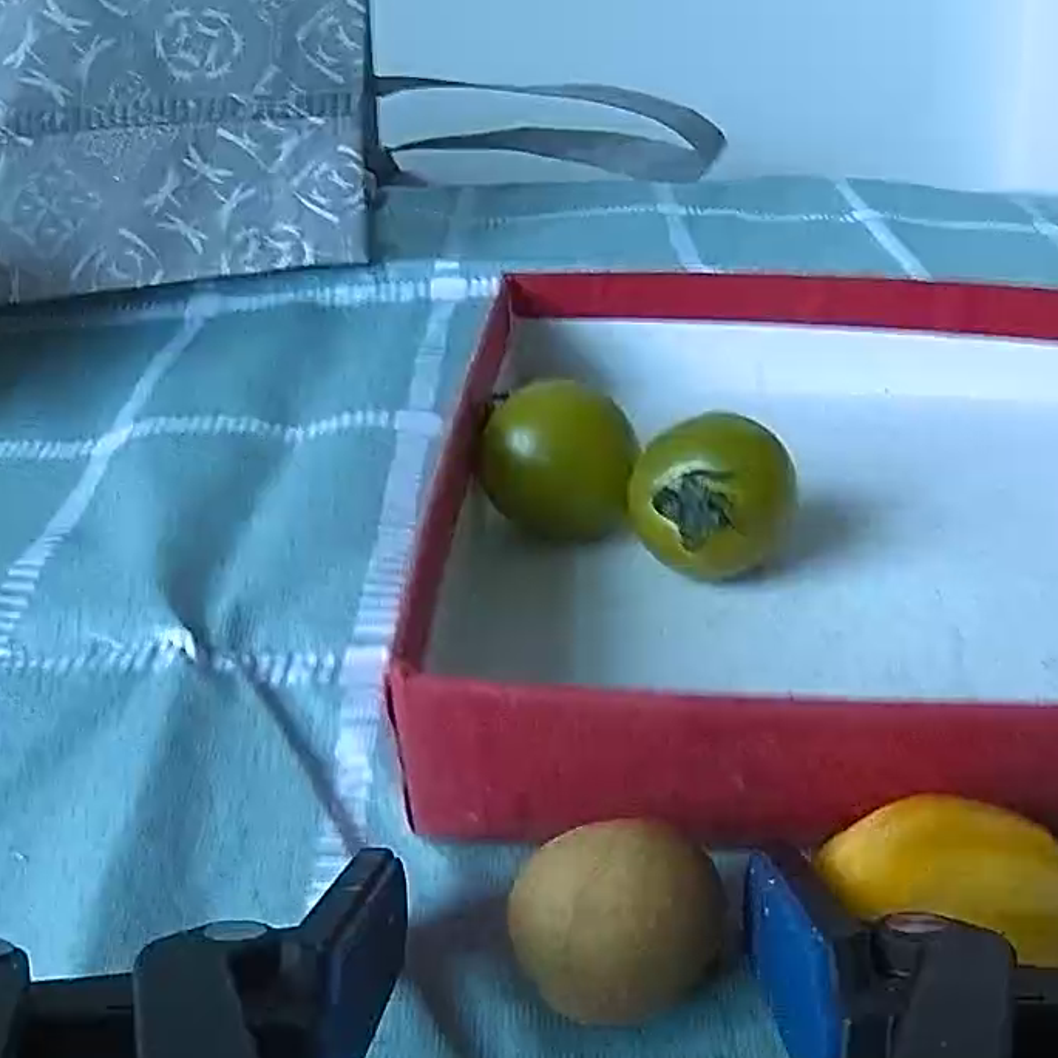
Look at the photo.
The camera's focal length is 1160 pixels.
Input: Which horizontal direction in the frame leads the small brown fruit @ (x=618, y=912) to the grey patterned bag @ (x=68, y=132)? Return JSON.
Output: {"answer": "left"}
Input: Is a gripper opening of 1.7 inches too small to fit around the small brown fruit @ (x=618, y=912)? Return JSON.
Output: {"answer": false}
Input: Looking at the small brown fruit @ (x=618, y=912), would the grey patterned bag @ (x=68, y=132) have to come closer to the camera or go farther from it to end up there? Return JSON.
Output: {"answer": "closer"}
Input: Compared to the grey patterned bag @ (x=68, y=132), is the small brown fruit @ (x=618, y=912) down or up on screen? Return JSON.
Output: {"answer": "down"}
